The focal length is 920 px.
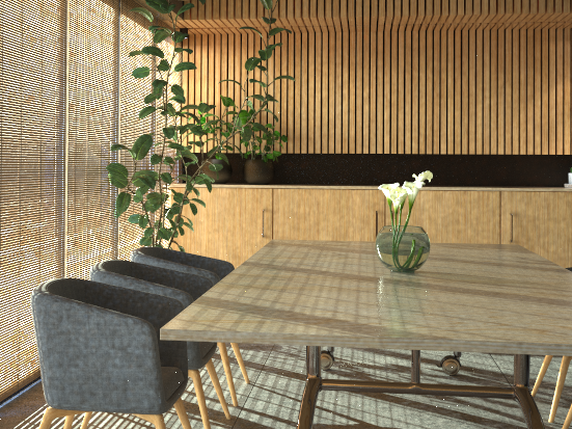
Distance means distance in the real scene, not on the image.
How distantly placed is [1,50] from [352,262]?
2.48 meters

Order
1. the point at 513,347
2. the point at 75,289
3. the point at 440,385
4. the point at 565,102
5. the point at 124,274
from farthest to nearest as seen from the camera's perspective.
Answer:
the point at 565,102
the point at 124,274
the point at 75,289
the point at 440,385
the point at 513,347

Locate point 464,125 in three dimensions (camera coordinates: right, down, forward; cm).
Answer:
(204, -103, 1072)

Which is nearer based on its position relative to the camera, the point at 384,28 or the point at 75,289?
the point at 75,289

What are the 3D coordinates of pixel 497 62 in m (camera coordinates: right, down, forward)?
(2.43, -1.75, 10.71)

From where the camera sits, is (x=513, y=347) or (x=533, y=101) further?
(x=533, y=101)

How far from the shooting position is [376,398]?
6.10 meters

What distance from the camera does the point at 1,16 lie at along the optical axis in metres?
5.44

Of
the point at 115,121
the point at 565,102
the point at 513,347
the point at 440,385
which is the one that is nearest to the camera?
the point at 513,347

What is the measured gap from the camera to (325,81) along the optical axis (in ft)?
35.5

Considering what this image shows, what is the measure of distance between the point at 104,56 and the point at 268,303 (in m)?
4.45

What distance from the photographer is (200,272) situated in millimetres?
5745

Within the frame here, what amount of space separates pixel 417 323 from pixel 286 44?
781 cm

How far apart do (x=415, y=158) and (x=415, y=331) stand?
788 cm

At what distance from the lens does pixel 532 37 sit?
34.8ft

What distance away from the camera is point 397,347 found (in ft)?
10.3

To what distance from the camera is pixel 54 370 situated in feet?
13.3

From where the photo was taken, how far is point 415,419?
222 inches

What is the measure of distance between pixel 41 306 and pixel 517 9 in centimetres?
693

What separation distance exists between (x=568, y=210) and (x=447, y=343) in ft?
24.3

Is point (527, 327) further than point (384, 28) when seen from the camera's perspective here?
No

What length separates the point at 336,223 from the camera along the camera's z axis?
1030cm

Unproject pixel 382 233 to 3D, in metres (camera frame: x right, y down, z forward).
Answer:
(0.51, 0.10, 5.02)
